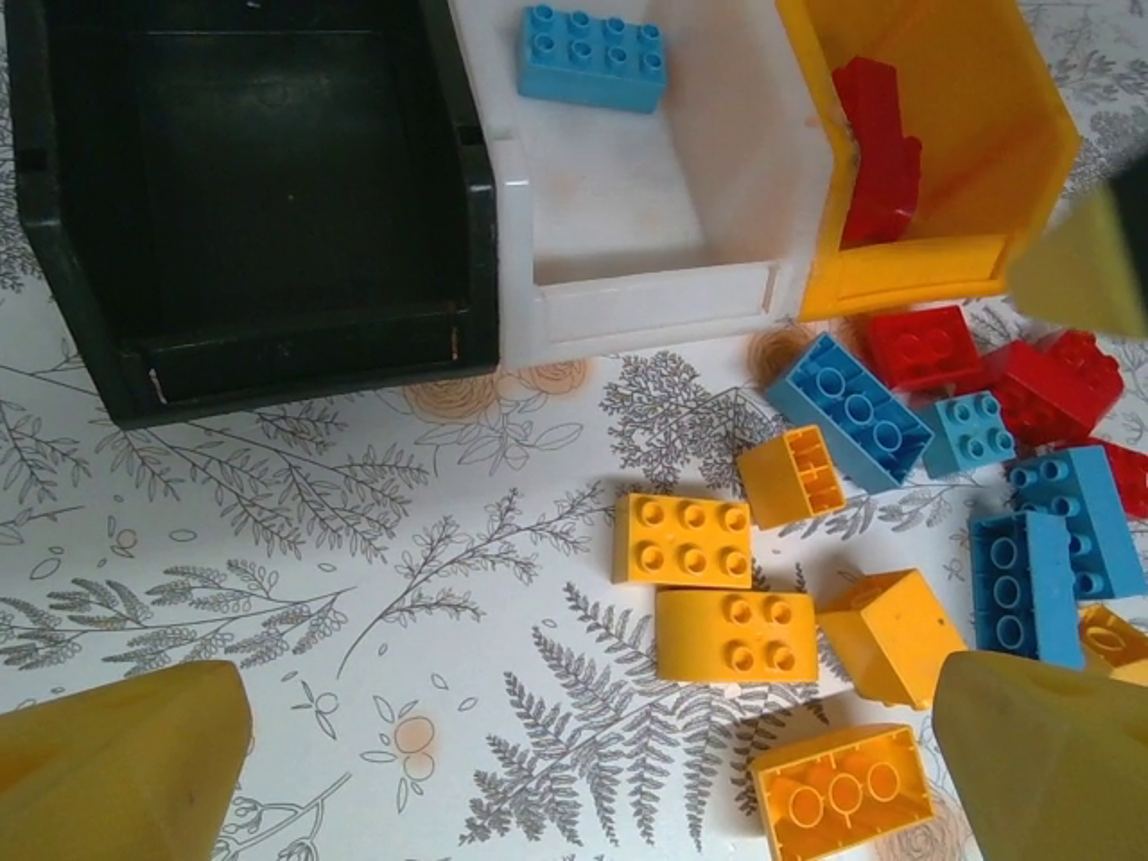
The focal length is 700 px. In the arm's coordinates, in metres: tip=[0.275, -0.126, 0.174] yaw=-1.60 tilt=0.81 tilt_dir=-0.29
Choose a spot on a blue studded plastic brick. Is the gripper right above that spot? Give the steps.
Blue studded plastic brick: at (580, 58)
Where the gripper would land: (470, 675)
Offset right in the image ≈ 0.033 m
Offset up in the image ≈ 0.247 m
Image right, in the arm's axes = (cos(yaw), sin(yaw)) = (cos(-1.60), sin(-1.60)) = (-0.029, -1.000)
Image up, in the arm's axes = (-sin(yaw), cos(yaw)) = (1.000, -0.029)
Move = offset right × image right + offset up × image up = 0.033 × (-0.029, -1.000) + 0.247 × (1.000, -0.029) = (0.246, -0.040) m
New position = tip + move = (0.275, -0.126) + (0.246, -0.040) = (0.521, -0.166) m
Length of the move = √(0.246² + (-0.040)²) = 0.249 m
Lined up (within 0.02 m)? 0.249 ≥ 0.02, so no
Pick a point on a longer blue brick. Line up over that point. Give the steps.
Longer blue brick: at (1069, 483)
Where the gripper would land: (470, 675)
Offset right in the image ≈ 0.247 m
Offset up in the image ≈ 0.072 m
Image right, in the arm's axes = (cos(yaw), sin(yaw)) = (cos(-1.60), sin(-1.60)) = (-0.029, -1.000)
Image up, in the arm's axes = (-sin(yaw), cos(yaw)) = (1.000, -0.029)
Move = offset right × image right + offset up × image up = 0.247 × (-0.029, -1.000) + 0.072 × (1.000, -0.029) = (0.065, -0.249) m
New position = tip + move = (0.275, -0.126) + (0.065, -0.249) = (0.340, -0.375) m
Length of the move = √(0.065² + (-0.249)²) = 0.257 m
Lined up before moving (within 0.02 m)? 0.257 ≥ 0.02, so no
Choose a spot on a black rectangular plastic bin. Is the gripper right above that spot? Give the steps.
Black rectangular plastic bin: at (257, 180)
Where the gripper would land: (470, 675)
Offset right in the image ≈ -0.090 m
Offset up in the image ≈ 0.180 m
Image right, in the arm's axes = (cos(yaw), sin(yaw)) = (cos(-1.60), sin(-1.60)) = (-0.029, -1.000)
Image up, in the arm's axes = (-sin(yaw), cos(yaw)) = (1.000, -0.029)
Move = offset right × image right + offset up × image up = -0.090 × (-0.029, -1.000) + 0.180 × (1.000, -0.029) = (0.183, 0.085) m
New position = tip + move = (0.275, -0.126) + (0.183, 0.085) = (0.458, -0.041) m
Length of the move = √(0.183² + 0.085²) = 0.202 m
Lined up (within 0.02 m)? 0.202 ≥ 0.02, so no
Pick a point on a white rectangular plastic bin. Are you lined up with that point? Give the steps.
White rectangular plastic bin: at (664, 228)
Where the gripper would land: (470, 675)
Offset right in the image ≈ 0.077 m
Offset up in the image ≈ 0.185 m
Image right, in the arm's axes = (cos(yaw), sin(yaw)) = (cos(-1.60), sin(-1.60)) = (-0.029, -1.000)
Image up, in the arm's axes = (-sin(yaw), cos(yaw)) = (1.000, -0.029)
Move = offset right × image right + offset up × image up = 0.077 × (-0.029, -1.000) + 0.185 × (1.000, -0.029) = (0.183, -0.082) m
New position = tip + move = (0.275, -0.126) + (0.183, -0.082) = (0.458, -0.208) m
Length of the move = √(0.183² + (-0.082)²) = 0.201 m
Lined up (within 0.02 m)? 0.201 ≥ 0.02, so no
